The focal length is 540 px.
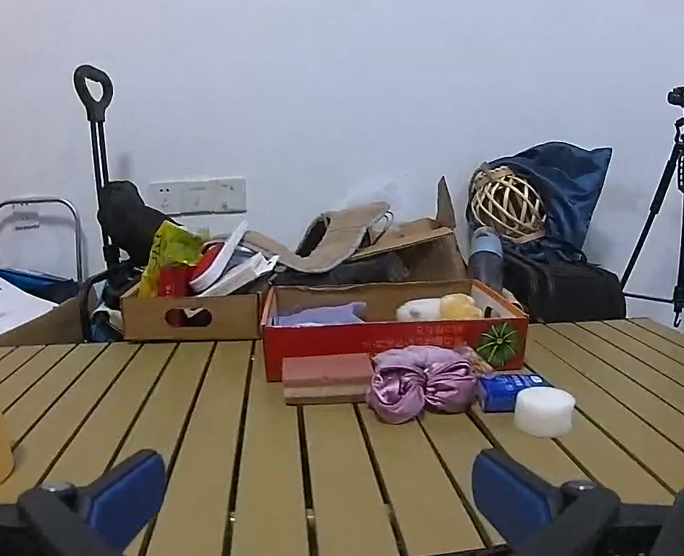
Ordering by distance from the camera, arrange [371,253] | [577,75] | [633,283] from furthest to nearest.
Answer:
[633,283] → [577,75] → [371,253]

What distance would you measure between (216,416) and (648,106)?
1539 mm

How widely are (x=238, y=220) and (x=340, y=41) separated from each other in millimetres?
547

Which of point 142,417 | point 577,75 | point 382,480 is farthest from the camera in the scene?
point 577,75

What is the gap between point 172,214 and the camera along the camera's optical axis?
4.525 feet

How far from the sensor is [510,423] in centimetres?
51.6

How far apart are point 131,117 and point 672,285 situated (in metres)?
1.682

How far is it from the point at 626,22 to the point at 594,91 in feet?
0.930

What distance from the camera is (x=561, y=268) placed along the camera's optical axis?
3.706 feet

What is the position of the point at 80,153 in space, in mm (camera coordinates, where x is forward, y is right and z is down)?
(1327, -703, -351)

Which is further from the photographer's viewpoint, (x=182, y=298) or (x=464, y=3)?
(x=464, y=3)

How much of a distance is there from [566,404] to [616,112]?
4.150ft

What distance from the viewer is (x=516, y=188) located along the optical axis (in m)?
1.259

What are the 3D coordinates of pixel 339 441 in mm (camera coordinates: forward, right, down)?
(494, -2, 153)

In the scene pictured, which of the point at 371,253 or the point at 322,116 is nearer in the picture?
the point at 371,253

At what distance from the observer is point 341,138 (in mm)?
1378

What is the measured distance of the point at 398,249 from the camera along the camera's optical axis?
1057 mm

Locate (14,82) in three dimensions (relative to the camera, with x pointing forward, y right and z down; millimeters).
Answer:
(1270, -922, -581)

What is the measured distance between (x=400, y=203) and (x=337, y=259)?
52.7cm

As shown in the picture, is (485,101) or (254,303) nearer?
(254,303)

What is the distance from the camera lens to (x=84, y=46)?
1277 mm

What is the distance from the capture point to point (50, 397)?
0.588 m

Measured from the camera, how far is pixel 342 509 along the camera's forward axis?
38.3cm
